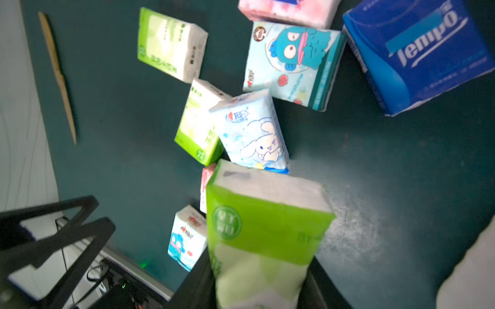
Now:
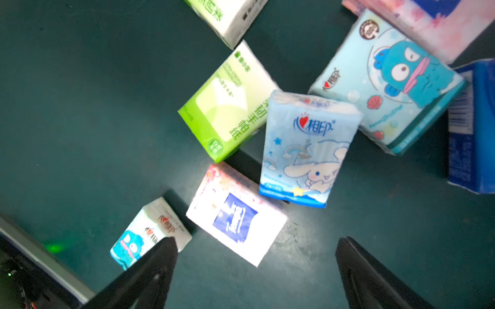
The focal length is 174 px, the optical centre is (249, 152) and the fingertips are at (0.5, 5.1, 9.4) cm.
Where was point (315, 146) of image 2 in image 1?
[247, 129]
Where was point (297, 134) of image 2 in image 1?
[232, 125]
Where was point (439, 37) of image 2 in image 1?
[306, 14]
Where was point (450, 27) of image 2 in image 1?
[309, 4]
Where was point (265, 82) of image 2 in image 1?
[213, 99]
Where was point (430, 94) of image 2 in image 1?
[318, 56]
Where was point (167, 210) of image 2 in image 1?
[194, 213]
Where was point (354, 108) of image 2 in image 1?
[265, 91]
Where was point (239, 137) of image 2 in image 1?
[212, 142]
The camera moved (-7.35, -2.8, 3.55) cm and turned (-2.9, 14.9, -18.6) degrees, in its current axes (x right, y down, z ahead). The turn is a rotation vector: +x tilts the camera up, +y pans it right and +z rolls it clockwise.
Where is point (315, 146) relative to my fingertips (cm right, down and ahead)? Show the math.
Same point in image 1: (247, 129)
Lens distortion: small
With the camera's turn undone = (247, 129) rotated by (2.9, -14.9, 18.6) degrees = (211, 112)
Disparity in x = 211 - 315 = -104 px
Pixels from centre = 211 - 249 = -38 px
Depth = (focal length * move right - pixels from centre * move ahead) / disparity = (174 * (-7.35) - (-38) * 3.55) / (-104) = (-1278.9 - (-134.9)) / (-104) = -1144 / (-104) = 11.0 cm
Right of the camera = (x - centre x) * depth / focal length = (315 - 249) * 11.0 / 174 = 4.2 cm
Down from the camera = (y - centre y) * depth / focal length = (146 - 152) * 11.0 / 174 = -0.4 cm
From the fingertips = (right, down, depth) - fingertips = (4.2, -0.4, 11.0) - (0.5, 5.1, 9.4) = (3.7, -5.5, 1.6) cm
If I closed now, would that point be between the fingertips? no
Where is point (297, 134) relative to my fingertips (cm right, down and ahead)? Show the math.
Same point in image 1: (232, 125)
Lens distortion: small
With the camera's turn undone = (232, 125) rotated by (2.9, -14.9, 18.6) degrees = (196, 102)
Disparity in x = 196 - 297 = -101 px
Pixels from centre = 196 - 249 = -53 px
Depth = (focal length * move right - pixels from centre * move ahead) / disparity = (174 * (-7.35) - (-53) * 3.55) / (-101) = (-1278.9 - (-188.15)) / (-101) = -1090.75 / (-101) = 10.8 cm
Right of the camera = (x - centre x) * depth / focal length = (297 - 249) * 10.8 / 174 = 3.0 cm
Down from the camera = (y - centre y) * depth / focal length = (134 - 152) * 10.8 / 174 = -1.1 cm
From the fingertips = (right, down, depth) - fingertips = (3.0, -1.1, 10.8) - (0.5, 5.1, 9.4) = (2.5, -6.2, 1.4) cm
If I closed now, would that point be between the fingertips? no
